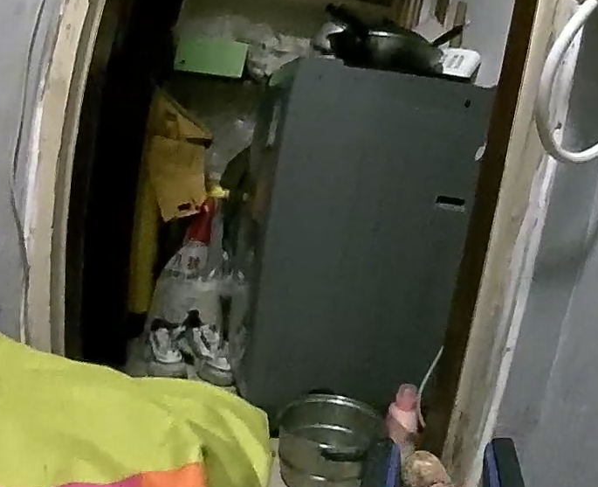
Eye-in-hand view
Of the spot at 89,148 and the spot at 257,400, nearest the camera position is the spot at 89,148.
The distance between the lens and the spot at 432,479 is 13 cm.
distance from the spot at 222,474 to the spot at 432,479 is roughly 11 cm
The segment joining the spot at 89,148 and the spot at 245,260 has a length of 62 cm.
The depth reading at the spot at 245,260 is 138 cm.
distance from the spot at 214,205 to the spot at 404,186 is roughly 75 cm
